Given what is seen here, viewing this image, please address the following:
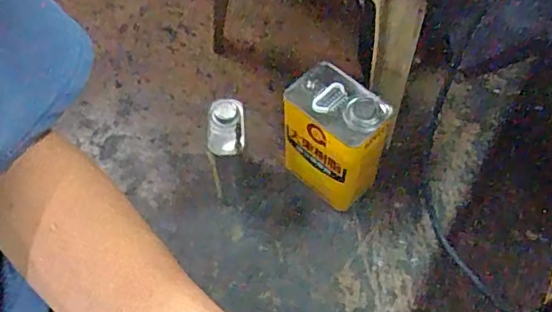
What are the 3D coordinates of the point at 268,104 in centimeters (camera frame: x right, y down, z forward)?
(-1.6, -10.9, 110.3)

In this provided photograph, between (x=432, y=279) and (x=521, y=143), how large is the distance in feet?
1.10

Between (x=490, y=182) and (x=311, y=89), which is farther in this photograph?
(x=490, y=182)

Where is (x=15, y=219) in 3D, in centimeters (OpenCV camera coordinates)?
(-15.7, 3.8, 31.3)

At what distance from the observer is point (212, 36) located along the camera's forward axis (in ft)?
4.03

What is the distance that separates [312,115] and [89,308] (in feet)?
1.95

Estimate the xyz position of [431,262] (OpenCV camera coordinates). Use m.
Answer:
(0.281, 0.192, 0.940)

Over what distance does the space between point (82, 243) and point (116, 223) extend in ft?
0.07

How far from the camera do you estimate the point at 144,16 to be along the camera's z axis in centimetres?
132.0

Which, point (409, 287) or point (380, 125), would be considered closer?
point (380, 125)

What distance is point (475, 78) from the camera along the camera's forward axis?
3.449 feet

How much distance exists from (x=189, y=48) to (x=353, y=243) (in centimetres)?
60.9

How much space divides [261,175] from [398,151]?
0.935ft

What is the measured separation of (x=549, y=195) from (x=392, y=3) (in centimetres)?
47.7

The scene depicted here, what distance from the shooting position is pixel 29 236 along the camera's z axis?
1.015 ft

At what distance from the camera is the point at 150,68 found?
121.7cm

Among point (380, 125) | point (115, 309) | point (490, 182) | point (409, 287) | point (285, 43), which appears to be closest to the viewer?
point (115, 309)

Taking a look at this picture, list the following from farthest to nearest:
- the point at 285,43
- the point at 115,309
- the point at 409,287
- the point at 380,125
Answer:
1. the point at 285,43
2. the point at 409,287
3. the point at 380,125
4. the point at 115,309

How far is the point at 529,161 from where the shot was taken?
1.01m

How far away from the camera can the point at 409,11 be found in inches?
31.76

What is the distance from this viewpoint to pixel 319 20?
43.07 inches

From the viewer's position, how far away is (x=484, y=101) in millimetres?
1069
